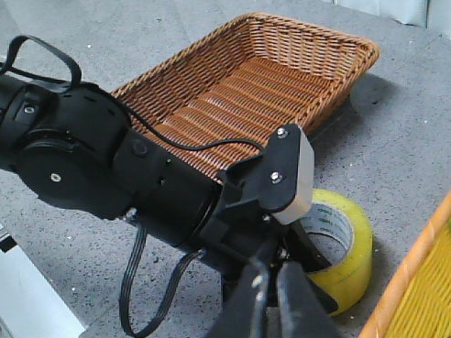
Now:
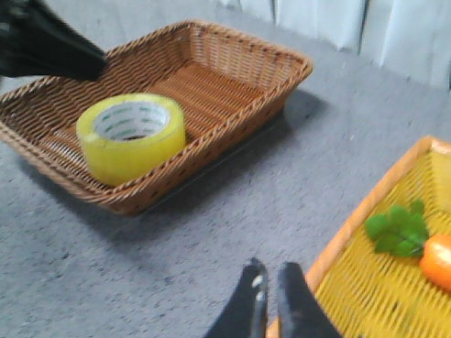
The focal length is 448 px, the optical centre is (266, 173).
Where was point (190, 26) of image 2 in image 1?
[248, 20]
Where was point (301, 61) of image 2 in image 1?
[365, 48]
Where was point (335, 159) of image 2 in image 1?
[408, 148]
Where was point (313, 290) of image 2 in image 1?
[401, 295]
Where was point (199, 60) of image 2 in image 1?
[260, 54]
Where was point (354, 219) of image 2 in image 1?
[436, 219]
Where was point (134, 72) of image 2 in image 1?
[199, 73]
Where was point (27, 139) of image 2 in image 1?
hidden
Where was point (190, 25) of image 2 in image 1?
[248, 19]
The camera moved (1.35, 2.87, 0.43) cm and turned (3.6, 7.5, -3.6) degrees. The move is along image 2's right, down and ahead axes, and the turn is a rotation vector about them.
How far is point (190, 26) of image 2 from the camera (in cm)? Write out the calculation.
Match in image 1: (248, 20)
Lens distortion: small
Corrected for the turn = (248, 20) rotated by (-3.6, -7.5, 3.6) degrees = (198, 46)
Disparity in y = 46 - 26 = 20 px
Pixels from centre = 46 - 173 = -127 px
Depth = (focal length · move down - pixels from centre · move ahead) / disparity = (448 · 2.87 - (-127) · 0.43) / 20 = (1285.76 - (-54.61)) / 20 = 1340.37 / 20 = 67.0 cm
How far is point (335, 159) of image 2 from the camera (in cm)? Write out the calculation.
Match in image 1: (408, 148)
Lens distortion: small
Corrected for the turn = (408, 148) rotated by (-3.6, -7.5, 3.6) degrees = (346, 183)
Disparity in y = 183 - 159 = 24 px
Pixels from centre = 183 - 173 = 10 px
Depth = (focal length · move down - pixels from centre · move ahead) / disparity = (448 · 2.87 - 10 · 0.43) / 24 = (1285.76 - 4.3) / 24 = 1281.46 / 24 = 53.4 cm
